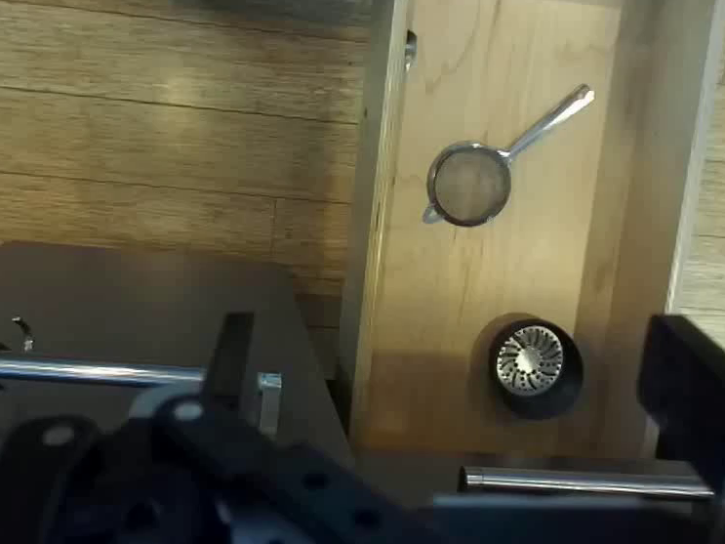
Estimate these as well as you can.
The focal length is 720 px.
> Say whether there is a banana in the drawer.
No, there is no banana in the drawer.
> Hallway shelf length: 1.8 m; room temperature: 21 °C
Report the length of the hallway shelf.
The hallway shelf is 1.8 m long.
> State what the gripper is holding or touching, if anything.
The gripper doesn't appear to be holding anything.
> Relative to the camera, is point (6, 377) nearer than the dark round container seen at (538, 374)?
yes
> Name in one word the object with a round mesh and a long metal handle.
Strainer
